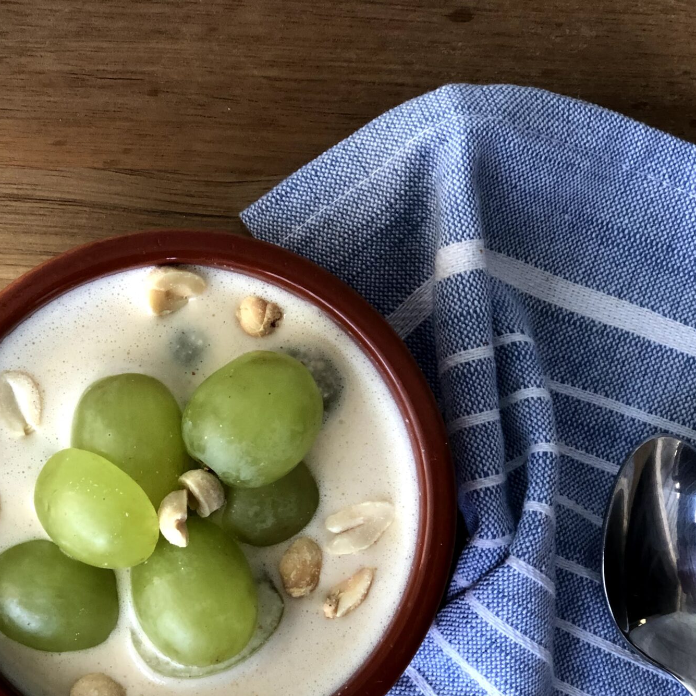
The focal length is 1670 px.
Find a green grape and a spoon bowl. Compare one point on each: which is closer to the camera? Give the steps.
Green grape: pixel (196, 597), depth ≈ 30.9 cm
Spoon bowl: pixel (675, 557), depth ≈ 35.9 cm
Comparison: 30.9 < 35.9
Closer to the camera: green grape
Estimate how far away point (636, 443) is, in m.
0.364
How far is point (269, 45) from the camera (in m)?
0.367
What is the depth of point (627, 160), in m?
0.359
